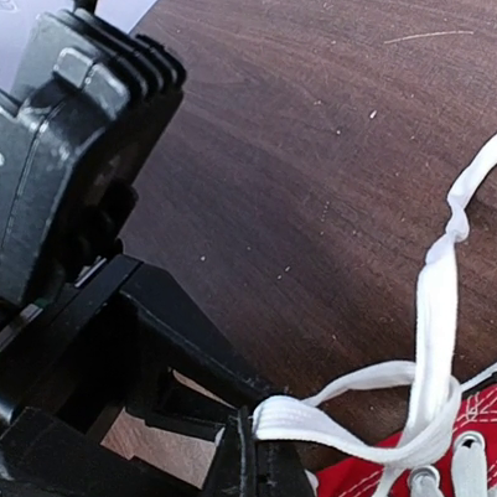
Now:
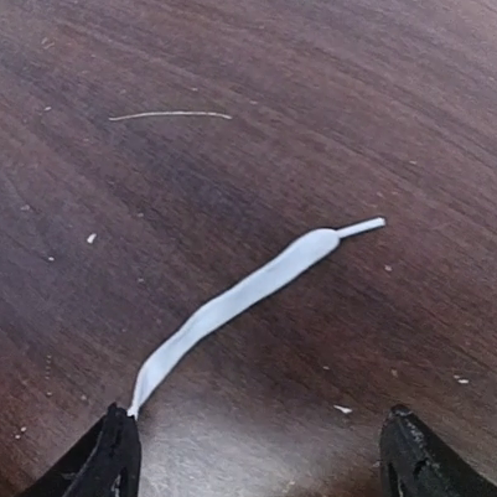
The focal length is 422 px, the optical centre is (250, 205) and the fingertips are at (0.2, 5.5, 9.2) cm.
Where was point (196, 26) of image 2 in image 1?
out of view
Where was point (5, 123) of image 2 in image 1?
[298, 55]
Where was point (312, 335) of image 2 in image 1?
out of view
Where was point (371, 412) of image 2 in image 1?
out of view
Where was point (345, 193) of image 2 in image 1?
out of view
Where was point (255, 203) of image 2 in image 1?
out of view
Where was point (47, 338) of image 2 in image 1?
[328, 188]
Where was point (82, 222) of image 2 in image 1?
[365, 105]
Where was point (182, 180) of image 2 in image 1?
[443, 72]
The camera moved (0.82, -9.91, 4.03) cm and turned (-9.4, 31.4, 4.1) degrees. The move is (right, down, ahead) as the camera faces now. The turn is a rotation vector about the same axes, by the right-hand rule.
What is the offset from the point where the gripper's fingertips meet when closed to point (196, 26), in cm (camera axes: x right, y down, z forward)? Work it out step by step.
Match in image 1: out of view, so can't triangulate
Depth: about 18.8 cm
Right of the camera: about -2.6 cm
Down from the camera: about -8.6 cm
From the fingertips = (right, down, depth) - fingertips = (-2.6, -8.6, 18.8) - (0.2, 5.5, 9.2) = (-2.8, -14.1, 9.6) cm
If I closed now, would that point be between the fingertips? no
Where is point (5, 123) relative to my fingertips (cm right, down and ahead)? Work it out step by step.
Match in image 1: (298, 55)
Lens distortion: noticeable, but triangulation still works here
With the camera's turn undone = (298, 55) rotated by (9.4, -31.4, -4.1) degrees = (30, -46)
Parallax in y = -46 - 123 = -169 px
Pixels from centre = -46 - 205 = -251 px
Depth = (focal length * move down - pixels from centre * move ahead) / parallax = (422 * (-9.91) - (-251) * 4.03) / (-169) = (-4182.02 - (-1011.53)) / (-169) = -3170.49 / (-169) = 18.8 cm
Right of the camera: about -12.6 cm
Down from the camera: about -4.2 cm
From the fingertips = (right, down, depth) - fingertips = (-12.6, -4.2, 18.8) - (0.2, 5.5, 9.2) = (-12.8, -9.7, 9.6) cm
If I closed now, would that point be between the fingertips? no
